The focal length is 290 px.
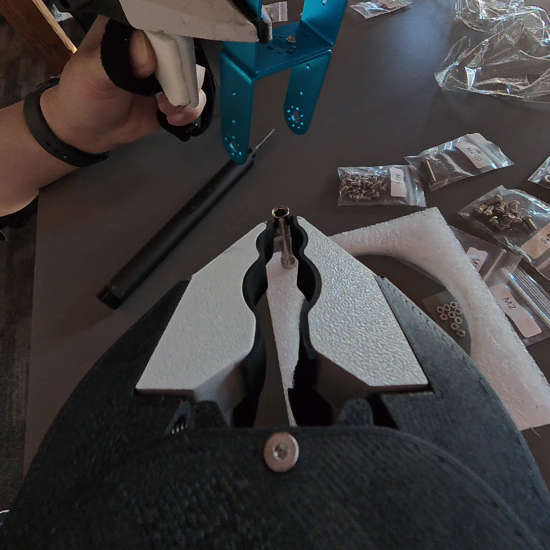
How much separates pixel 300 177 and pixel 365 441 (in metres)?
0.207

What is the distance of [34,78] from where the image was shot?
10.255 ft

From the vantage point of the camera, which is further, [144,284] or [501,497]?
[144,284]

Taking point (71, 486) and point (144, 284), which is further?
point (144, 284)

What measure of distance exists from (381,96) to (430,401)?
0.917ft

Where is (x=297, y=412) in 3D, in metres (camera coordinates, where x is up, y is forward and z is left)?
(-0.069, 0.158, -0.012)

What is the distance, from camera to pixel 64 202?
0.273 meters

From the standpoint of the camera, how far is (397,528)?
45 mm

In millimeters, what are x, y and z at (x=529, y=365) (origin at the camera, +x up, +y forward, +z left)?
(-39, 130, -114)

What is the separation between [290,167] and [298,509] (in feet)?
0.749

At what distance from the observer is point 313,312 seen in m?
0.084

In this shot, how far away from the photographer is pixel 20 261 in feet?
6.108

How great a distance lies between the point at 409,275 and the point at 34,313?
0.264 meters

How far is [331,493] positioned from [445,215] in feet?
0.631

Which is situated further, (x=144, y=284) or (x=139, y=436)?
(x=144, y=284)

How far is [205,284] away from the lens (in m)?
0.095

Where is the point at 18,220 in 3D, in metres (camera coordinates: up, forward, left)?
(0.286, 1.490, 1.274)

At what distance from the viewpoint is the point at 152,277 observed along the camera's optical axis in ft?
0.710

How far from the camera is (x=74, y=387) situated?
0.193 meters

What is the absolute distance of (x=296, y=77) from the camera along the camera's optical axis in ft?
0.555

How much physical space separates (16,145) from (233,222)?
201mm
